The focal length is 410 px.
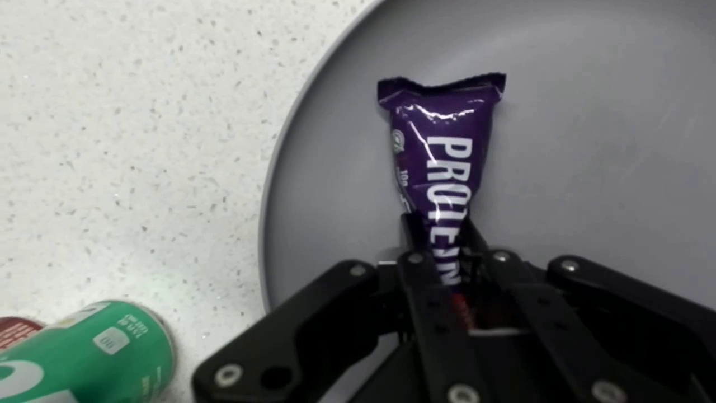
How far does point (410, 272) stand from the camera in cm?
12.2

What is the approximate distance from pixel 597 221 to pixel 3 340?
270 millimetres

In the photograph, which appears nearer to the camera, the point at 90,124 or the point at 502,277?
the point at 502,277

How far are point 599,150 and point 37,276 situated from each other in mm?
269

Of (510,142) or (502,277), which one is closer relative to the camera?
(502,277)

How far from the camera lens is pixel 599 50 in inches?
6.42

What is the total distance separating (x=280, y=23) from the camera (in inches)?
6.90

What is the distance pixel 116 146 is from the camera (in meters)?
0.191

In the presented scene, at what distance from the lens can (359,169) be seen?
7.05 inches

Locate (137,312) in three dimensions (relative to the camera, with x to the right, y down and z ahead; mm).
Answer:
(-106, 53, 196)

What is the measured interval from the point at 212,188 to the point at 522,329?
0.482ft

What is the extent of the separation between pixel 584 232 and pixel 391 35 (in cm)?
11.6

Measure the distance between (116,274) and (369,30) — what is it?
16.5 centimetres

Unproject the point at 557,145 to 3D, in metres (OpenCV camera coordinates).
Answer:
(0.082, -0.024, 0.170)

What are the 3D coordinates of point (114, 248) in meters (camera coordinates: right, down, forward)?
(-0.119, 0.023, 0.199)

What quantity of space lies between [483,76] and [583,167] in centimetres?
5.9

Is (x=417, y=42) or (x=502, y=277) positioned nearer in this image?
(x=502, y=277)

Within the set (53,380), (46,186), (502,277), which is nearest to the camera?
(502,277)

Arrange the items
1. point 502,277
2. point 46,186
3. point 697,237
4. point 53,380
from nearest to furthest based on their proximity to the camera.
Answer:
point 502,277 < point 53,380 < point 697,237 < point 46,186

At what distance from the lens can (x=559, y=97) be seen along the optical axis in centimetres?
16.7

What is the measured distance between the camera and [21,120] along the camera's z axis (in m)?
0.193

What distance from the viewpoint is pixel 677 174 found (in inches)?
6.61

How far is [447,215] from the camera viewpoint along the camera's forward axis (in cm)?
15.4
